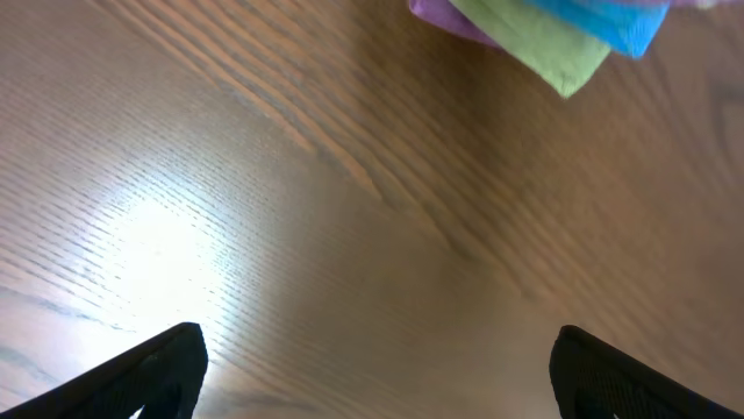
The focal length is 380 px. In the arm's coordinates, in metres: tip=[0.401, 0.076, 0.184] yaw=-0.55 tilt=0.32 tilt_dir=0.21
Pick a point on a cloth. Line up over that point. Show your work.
Cloth: pixel (559, 51)
Where the gripper would land: (311, 194)
Offset right in the image ~ 0.165 m
Offset up in the image ~ 0.101 m
Image right, in the arm's axes = (cos(yaw), sin(yaw)) = (cos(-0.55), sin(-0.55)) = (0.853, -0.523)
Image up, in the arm's axes = (-sin(yaw), cos(yaw)) = (0.523, 0.853)
Move = offset right * image right + offset up * image up = 0.165 * (0.853, -0.523) + 0.101 * (0.523, 0.853) = (0.194, 0.000) m
Goal = tip + move = (0.401, 0.076) + (0.194, 0.000) = (0.595, 0.076) m
Length of the move = sqrt(0.194**2 + 0.000**2) = 0.194 m
Lined up before moving (within 0.02 m)? 0.194 >= 0.02, so no
